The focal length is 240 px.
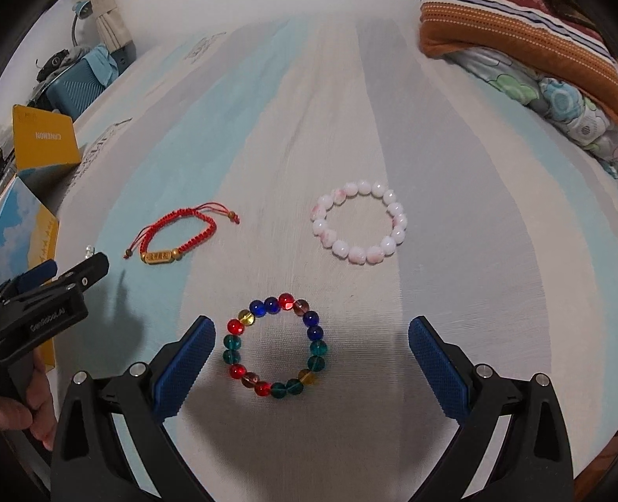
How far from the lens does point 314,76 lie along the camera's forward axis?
34.0 centimetres

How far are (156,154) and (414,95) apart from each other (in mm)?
389

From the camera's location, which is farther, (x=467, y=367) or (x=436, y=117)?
(x=436, y=117)

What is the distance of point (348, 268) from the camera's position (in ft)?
0.527

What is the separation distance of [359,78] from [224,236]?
360mm

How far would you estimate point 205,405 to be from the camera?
12.1 cm

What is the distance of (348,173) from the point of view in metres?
0.205

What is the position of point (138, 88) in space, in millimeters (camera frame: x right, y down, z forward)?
(-526, -498, 470)

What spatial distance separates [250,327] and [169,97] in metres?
0.509

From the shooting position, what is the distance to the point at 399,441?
10.5 centimetres

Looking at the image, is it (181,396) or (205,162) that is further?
(205,162)

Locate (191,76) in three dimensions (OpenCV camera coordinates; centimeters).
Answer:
(-29.3, -43.3, 42.9)

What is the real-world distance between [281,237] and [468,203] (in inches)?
6.69

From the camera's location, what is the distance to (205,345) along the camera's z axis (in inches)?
3.93

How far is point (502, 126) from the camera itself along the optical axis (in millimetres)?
268

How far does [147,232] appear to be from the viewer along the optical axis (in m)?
0.179

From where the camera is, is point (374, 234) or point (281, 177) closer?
point (374, 234)

